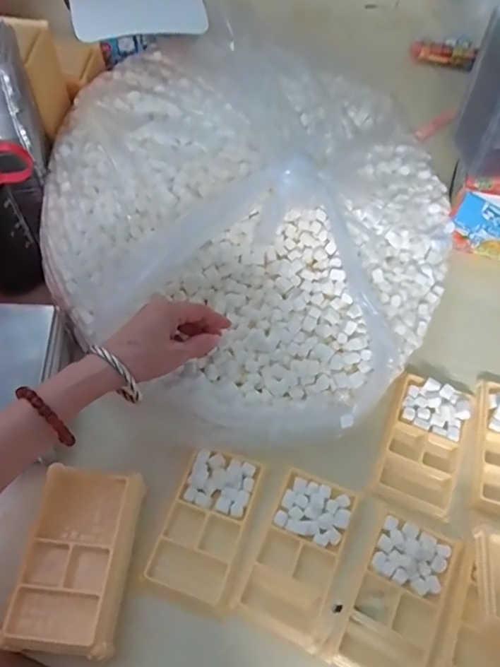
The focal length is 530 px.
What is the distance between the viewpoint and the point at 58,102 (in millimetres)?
651

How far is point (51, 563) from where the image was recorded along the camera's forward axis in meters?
0.415

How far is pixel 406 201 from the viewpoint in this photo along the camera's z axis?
590 mm

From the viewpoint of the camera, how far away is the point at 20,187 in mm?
588

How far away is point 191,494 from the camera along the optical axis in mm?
485

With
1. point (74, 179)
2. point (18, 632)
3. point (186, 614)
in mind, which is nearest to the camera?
point (18, 632)

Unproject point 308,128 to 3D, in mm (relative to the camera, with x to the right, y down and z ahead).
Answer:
(64, -223, 574)

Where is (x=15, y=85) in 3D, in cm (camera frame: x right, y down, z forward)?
(-22.4, -23.7, 50.3)

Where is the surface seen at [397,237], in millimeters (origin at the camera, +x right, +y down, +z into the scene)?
(161, -105, 575)

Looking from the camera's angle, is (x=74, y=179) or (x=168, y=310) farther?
(x=74, y=179)

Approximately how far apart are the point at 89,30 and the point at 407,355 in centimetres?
49.1

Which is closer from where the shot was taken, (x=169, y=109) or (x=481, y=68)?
(x=481, y=68)

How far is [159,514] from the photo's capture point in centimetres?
47.7

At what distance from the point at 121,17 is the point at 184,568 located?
567 millimetres

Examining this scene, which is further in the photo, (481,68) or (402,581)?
(481,68)

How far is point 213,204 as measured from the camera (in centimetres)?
55.5

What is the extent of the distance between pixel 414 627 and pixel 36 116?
25.08 inches

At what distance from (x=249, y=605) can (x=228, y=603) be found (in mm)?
20

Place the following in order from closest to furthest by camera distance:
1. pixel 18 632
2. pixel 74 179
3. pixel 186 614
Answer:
pixel 18 632 → pixel 186 614 → pixel 74 179

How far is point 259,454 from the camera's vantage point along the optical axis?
492 mm

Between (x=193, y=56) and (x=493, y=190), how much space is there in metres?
0.372

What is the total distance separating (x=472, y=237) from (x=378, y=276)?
0.148m

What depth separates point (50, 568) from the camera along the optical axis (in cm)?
41.4
